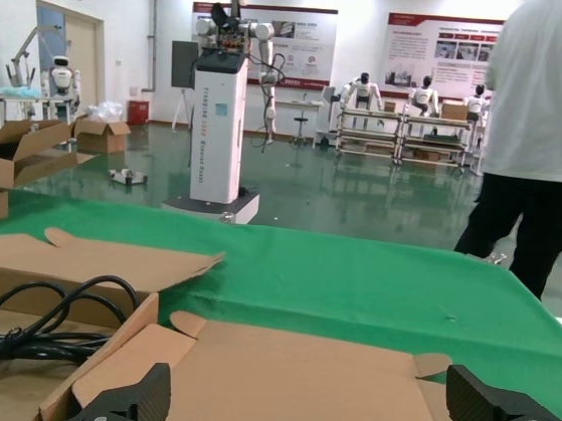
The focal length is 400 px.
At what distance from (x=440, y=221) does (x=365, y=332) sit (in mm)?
3545

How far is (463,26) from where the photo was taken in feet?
20.136

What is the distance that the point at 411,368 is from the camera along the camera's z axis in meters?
0.422

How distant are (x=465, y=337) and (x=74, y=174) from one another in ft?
14.234

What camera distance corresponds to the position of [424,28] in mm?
6234

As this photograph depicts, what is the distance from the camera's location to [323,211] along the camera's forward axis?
12.125 ft

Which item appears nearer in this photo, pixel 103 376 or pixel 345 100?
pixel 103 376

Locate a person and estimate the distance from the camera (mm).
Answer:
(543, 119), 1406 mm

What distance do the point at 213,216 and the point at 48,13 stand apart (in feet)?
15.227

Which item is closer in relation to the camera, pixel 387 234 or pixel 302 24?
pixel 387 234

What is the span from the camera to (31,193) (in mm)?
874

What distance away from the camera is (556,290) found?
2589mm

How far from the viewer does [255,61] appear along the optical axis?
2.812 meters

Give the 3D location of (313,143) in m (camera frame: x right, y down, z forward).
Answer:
(0.563, -1.185, 6.948)

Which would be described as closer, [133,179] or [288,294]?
[288,294]

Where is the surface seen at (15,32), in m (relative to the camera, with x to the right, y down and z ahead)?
(-3.253, -2.181, 4.749)

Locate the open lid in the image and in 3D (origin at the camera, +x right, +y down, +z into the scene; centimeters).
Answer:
(297, 369), at (1.6, 15.9, 39.2)

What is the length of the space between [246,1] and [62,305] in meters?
2.690

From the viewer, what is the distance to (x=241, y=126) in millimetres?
2646
